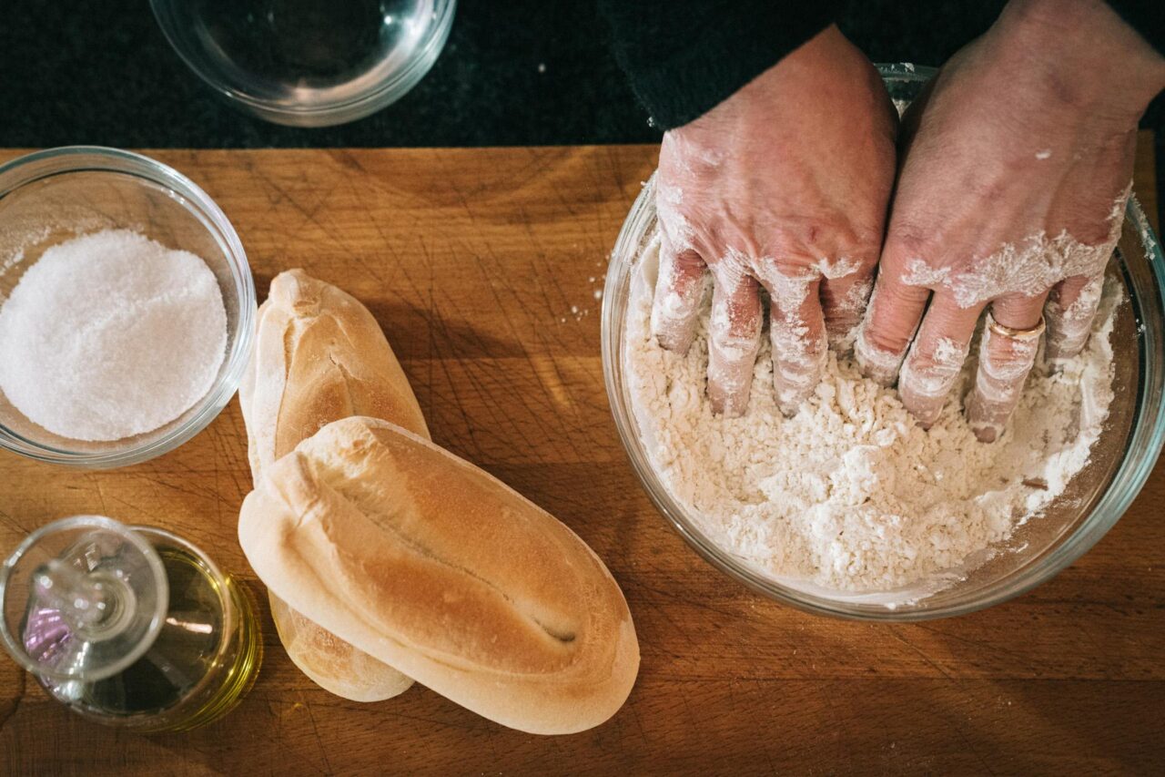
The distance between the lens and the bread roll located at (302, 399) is 20.0 inches.
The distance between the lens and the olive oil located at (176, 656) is 20.0 inches.
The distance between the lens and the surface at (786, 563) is 20.1 inches.
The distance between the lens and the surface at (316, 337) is 20.5 inches.
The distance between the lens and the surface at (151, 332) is 21.1 inches.
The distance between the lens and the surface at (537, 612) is 19.1 inches.
